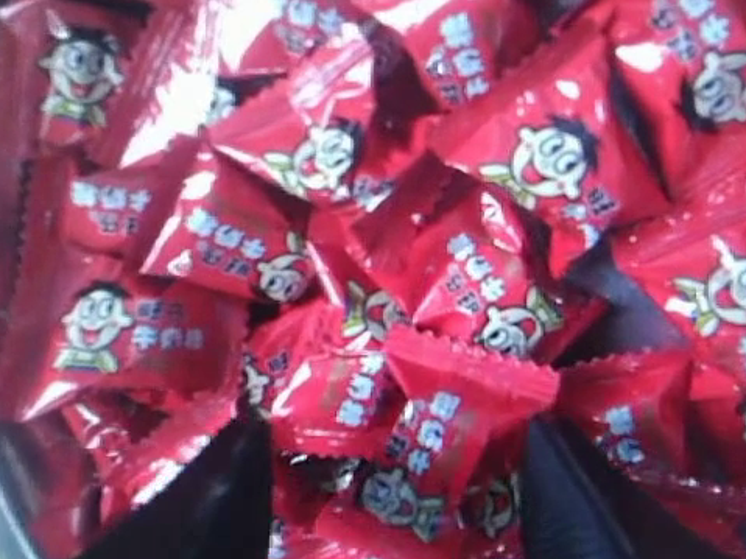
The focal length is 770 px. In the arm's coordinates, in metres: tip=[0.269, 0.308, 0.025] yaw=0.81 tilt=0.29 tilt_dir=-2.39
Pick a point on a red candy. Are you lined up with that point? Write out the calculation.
Red candy: pixel (548, 139)
Where the gripper would land: (405, 457)
Gap right in the picture ≈ 0.017 m
Gap up in the picture ≈ 0.051 m
Picture right, in the arm's axes = (cos(yaw), sin(yaw)) = (cos(0.81), sin(0.81)) = (0.689, 0.724)
Picture up, in the arm's axes = (-sin(yaw), cos(yaw)) = (-0.724, 0.689)
Move = gap right · picture right + gap up · picture up = 0.017 · (0.689, 0.724) + 0.051 · (-0.724, 0.689) = (-0.025, 0.047) m
Target = tip + move = (0.269, 0.308) + (-0.025, 0.047) = (0.244, 0.355) m
Length of the move = √((-0.025)² + 0.047²) = 0.053 m
Lined up (within 0.02 m)? 0.053 ≥ 0.02, so no
